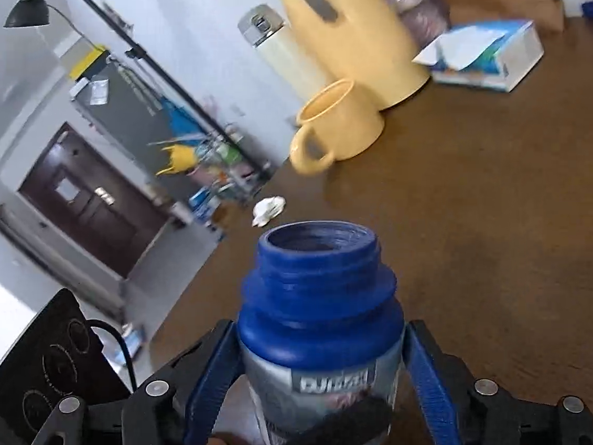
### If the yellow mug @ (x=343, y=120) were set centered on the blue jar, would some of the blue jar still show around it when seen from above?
no

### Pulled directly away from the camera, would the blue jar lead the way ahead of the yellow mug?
no

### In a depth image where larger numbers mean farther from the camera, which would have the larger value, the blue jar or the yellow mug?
the yellow mug

